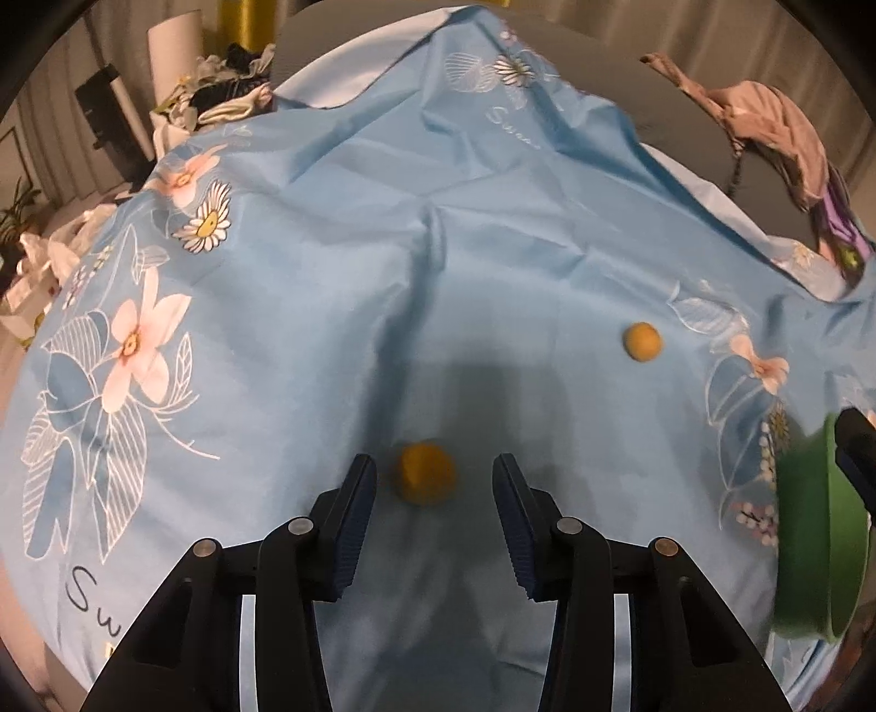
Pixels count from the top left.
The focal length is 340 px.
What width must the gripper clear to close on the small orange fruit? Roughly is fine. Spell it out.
Twenty-five millimetres.
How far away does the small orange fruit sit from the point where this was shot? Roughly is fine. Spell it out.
One hundred thirty-two millimetres.
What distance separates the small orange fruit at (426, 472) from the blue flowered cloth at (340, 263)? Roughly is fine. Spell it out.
One hundred fifteen millimetres.
